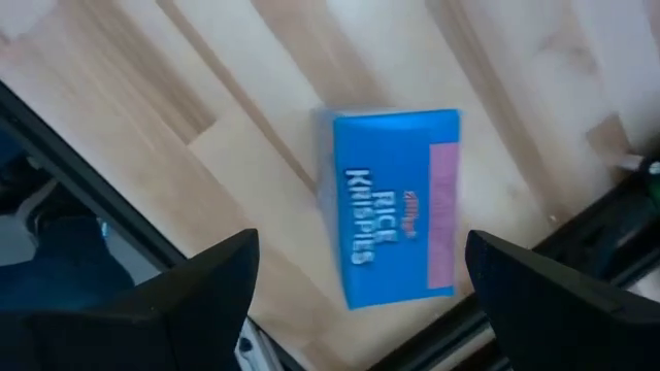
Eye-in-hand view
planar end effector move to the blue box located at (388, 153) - Right: 7 mm, up: 29 mm.
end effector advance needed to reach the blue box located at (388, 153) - 9 mm.
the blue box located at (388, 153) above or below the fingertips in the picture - Above.
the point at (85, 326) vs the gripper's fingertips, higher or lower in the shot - Lower.
